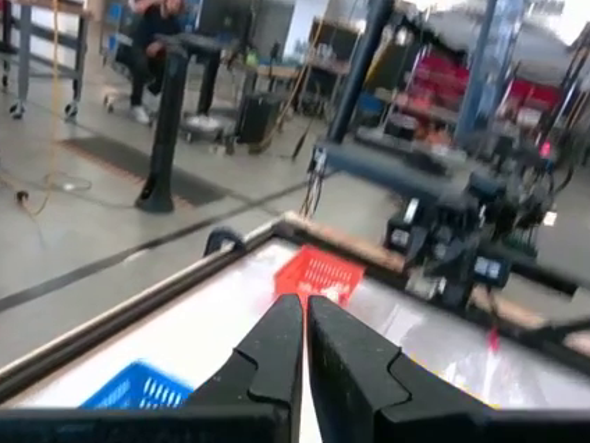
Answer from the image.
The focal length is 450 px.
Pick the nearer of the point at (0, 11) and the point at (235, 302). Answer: The point at (235, 302) is nearer.
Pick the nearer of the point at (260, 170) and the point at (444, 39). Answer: The point at (444, 39) is nearer.
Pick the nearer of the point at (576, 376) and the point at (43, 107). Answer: The point at (576, 376) is nearer.
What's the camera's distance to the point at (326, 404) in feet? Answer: The point at (326, 404) sits about 0.3 feet away.
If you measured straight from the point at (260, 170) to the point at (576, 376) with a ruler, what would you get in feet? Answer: Just about 13.1 feet.
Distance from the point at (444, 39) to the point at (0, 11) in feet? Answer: About 13.5 feet.
